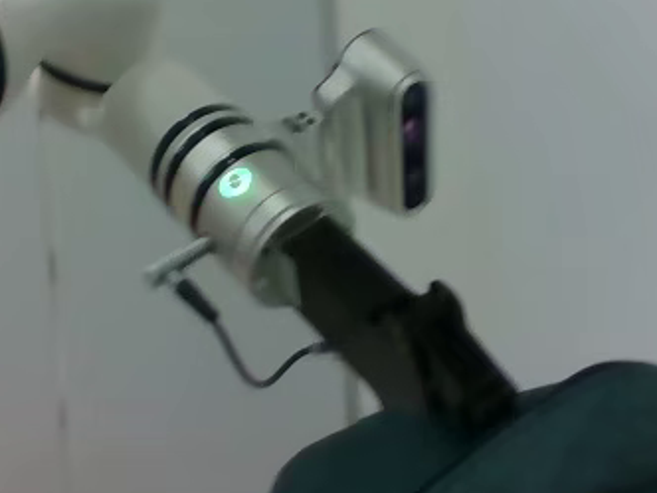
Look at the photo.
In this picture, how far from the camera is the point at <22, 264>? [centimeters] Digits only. 150.0
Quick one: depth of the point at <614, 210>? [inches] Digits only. 35.5
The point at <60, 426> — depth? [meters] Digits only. 1.524
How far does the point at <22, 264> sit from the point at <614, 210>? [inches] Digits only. 33.3
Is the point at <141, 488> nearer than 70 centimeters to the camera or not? no
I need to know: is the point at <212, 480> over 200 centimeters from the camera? no
